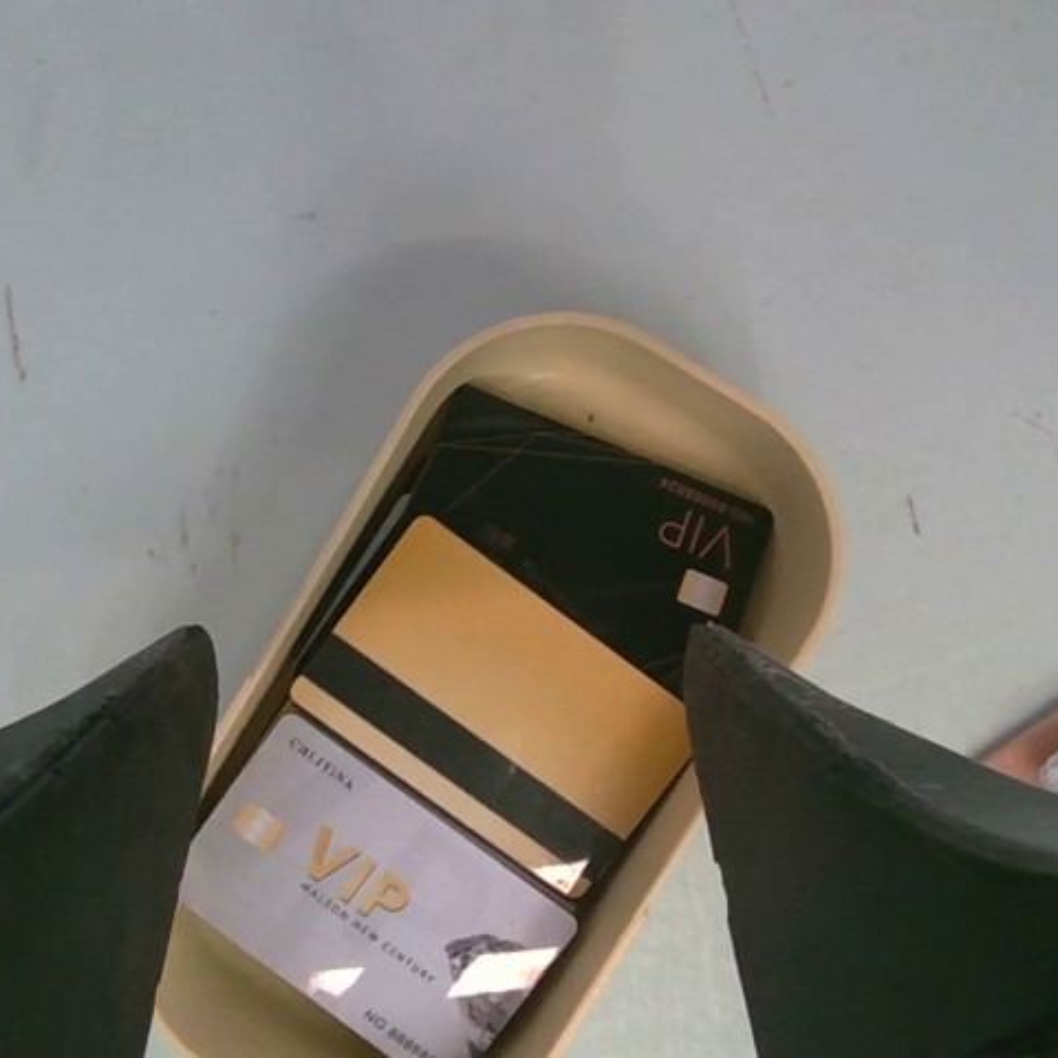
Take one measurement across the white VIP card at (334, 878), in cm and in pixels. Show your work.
Actual size: about 8.5 cm
Edges: (224, 797), (514, 1009)
Apparent size = sqrt((514 - 224)^2 + (1009 - 797)^2) = 359 px
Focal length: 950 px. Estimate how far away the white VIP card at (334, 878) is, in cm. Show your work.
Depth = focal length * actual size / apparent size = 950 * 8.5 / 359 = 22.5 cm
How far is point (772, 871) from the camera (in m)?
0.107
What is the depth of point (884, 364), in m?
0.242
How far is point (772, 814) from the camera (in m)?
0.107
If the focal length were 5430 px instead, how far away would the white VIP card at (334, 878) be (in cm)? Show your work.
Depth = focal length * actual size / apparent size = 5430 * 8.5 / 359 = 128.6 cm
